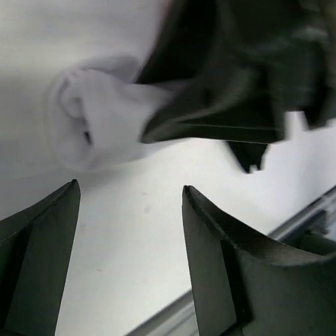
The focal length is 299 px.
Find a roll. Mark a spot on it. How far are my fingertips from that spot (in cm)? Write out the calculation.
Where the fingertips would meet: at (130, 190), depth ≈ 14.9 cm
Roll: at (90, 119), depth ≈ 14.9 cm
Ahead = object depth − fingertip depth = 14.9 − 14.9 = 0.0 cm
Right of the fingertips ≈ -2.0 cm
Down from the fingertips ≈ -3.6 cm
Straight-line distance = √(ahead² + right² + down²) = √(0.0² + (-2.0)² + (-3.6)²) = 4.1 cm
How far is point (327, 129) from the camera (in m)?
0.463
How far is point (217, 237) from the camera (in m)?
0.083
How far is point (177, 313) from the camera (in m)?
0.294
